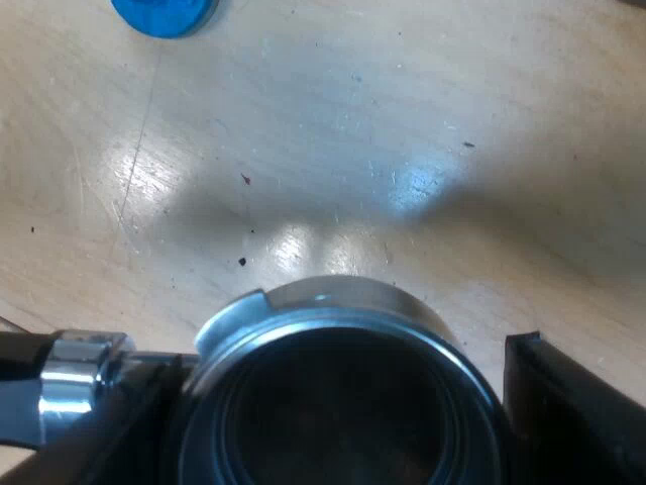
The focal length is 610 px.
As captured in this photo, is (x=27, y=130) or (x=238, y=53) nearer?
(x=238, y=53)

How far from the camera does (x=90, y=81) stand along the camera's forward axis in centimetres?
29.8

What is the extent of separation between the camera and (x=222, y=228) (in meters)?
0.292

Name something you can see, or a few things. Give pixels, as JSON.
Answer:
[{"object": "holder", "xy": [332, 299]}]

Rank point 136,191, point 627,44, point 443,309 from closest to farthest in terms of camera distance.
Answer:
point 627,44, point 443,309, point 136,191

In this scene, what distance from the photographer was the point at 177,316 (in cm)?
30.6

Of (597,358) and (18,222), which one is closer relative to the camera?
(597,358)

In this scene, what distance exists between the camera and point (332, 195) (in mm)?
275

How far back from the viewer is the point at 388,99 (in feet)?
0.860

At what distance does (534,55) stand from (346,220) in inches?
3.99

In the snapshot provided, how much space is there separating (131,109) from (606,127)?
0.209 metres

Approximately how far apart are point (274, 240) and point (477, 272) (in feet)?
0.305

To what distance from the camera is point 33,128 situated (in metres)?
0.310

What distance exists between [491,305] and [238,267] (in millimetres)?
117

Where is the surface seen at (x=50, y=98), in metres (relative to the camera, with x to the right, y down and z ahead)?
(-0.138, -0.076, 0.305)

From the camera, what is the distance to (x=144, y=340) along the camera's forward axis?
1.025ft

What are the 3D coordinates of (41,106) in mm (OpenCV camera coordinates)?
(-143, -73, 307)

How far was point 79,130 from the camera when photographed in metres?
0.304
